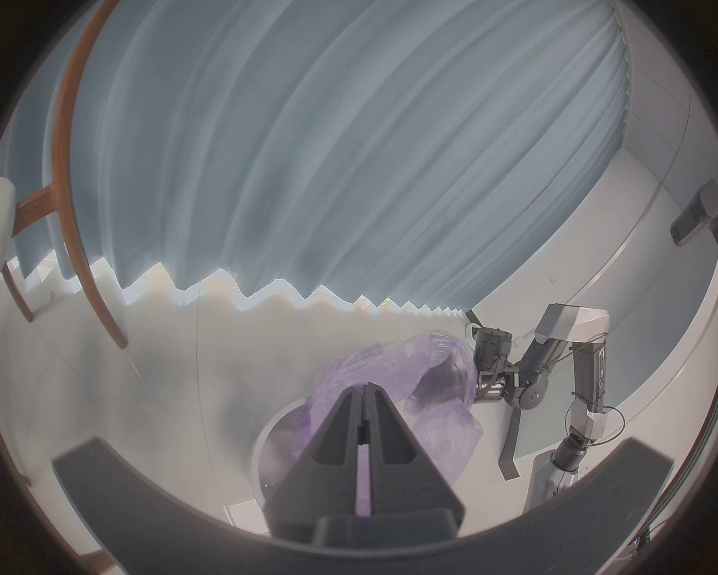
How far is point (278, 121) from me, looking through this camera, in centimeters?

Depth: 28.3cm.

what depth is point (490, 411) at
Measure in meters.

It's 0.991m away.

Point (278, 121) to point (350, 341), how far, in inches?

About 27.4in, straight-line.

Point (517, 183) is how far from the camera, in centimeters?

That's 63.0cm.

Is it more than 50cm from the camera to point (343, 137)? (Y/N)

N

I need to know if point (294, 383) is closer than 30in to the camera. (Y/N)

Y

